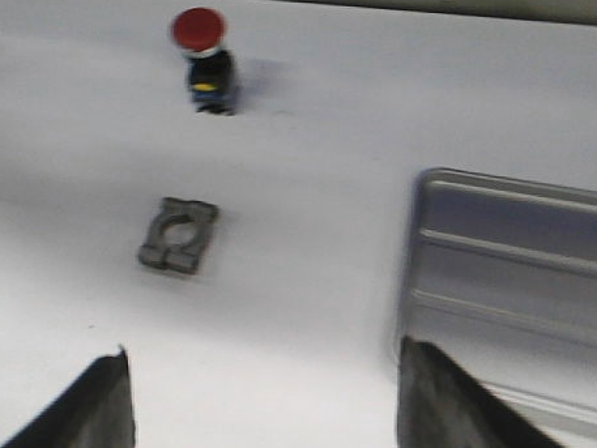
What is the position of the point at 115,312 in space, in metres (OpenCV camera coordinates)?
(-0.119, 0.058, 0.411)

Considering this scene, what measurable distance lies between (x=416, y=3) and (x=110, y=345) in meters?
0.355

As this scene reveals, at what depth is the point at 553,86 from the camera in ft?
1.573

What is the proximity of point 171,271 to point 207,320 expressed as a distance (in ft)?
0.145

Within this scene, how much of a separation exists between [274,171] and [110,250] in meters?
0.128

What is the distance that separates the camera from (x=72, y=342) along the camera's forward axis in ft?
1.321

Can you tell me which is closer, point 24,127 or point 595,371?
point 595,371

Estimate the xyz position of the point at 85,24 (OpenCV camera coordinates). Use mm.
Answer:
(-186, -175, 554)

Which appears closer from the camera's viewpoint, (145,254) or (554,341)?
(554,341)

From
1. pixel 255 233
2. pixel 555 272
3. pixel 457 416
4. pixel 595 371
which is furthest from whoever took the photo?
pixel 255 233

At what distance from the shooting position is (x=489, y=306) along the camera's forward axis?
39.6cm

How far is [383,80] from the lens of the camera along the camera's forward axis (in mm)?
495

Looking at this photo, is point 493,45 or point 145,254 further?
point 493,45

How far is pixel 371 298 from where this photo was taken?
406mm

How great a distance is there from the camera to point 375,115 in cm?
47.8

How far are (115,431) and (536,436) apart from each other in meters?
0.061

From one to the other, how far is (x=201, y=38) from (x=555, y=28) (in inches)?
10.71

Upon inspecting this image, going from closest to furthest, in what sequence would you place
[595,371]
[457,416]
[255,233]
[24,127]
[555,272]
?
[457,416], [595,371], [555,272], [255,233], [24,127]

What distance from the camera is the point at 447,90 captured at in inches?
19.11

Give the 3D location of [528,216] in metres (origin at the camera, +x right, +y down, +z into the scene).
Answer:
(0.146, -0.005, 0.425)

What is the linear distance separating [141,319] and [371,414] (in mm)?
154

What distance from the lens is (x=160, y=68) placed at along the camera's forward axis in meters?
0.520

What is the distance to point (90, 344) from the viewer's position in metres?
0.401
